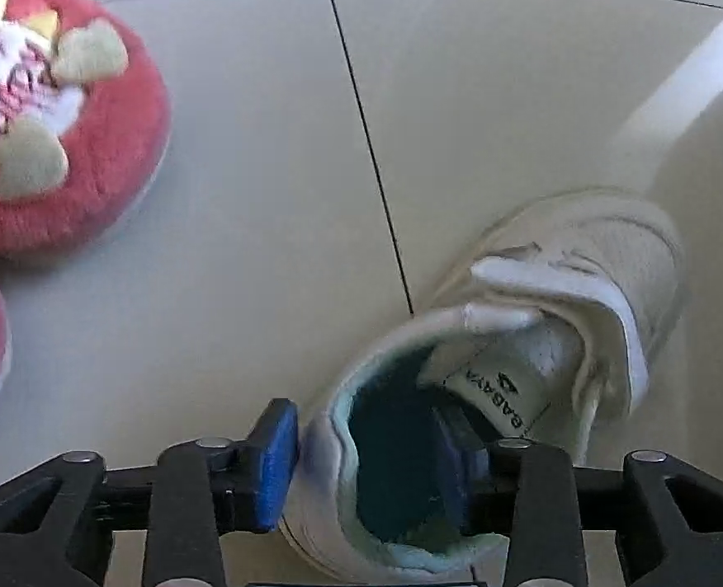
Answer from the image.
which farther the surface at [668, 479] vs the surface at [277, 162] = surface at [277, 162]
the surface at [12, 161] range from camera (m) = 0.164
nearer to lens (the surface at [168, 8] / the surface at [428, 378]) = surface at [428, 378]
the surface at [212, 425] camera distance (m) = 0.201
